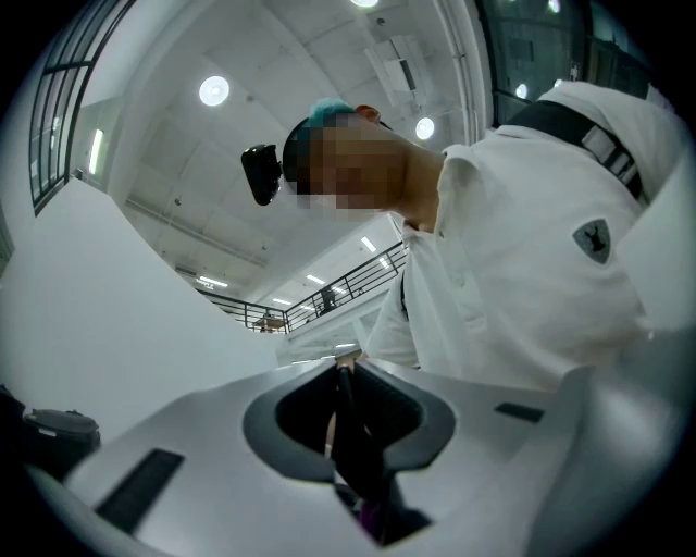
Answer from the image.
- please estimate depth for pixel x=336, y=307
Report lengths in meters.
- 4.60m.
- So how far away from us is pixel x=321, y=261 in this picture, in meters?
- 5.90m.
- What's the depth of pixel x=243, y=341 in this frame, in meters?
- 2.19m.
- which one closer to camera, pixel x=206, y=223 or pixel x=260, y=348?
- Pixel x=260, y=348.
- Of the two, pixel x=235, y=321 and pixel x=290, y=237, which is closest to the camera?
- Pixel x=235, y=321.
